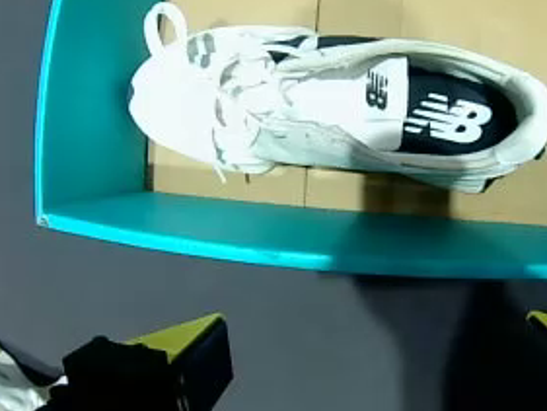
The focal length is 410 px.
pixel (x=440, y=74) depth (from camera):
24.6 cm
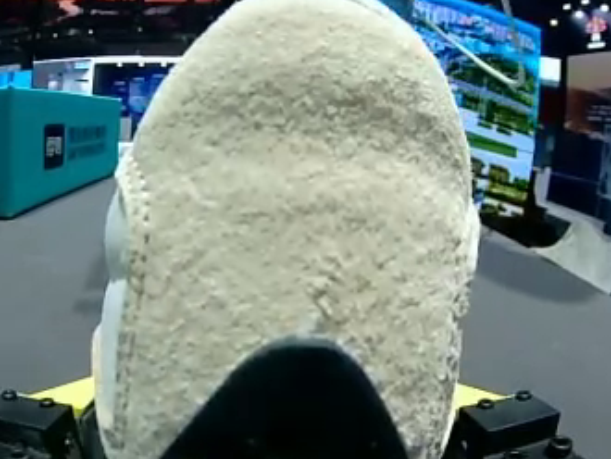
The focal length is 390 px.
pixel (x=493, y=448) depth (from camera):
6.3 cm
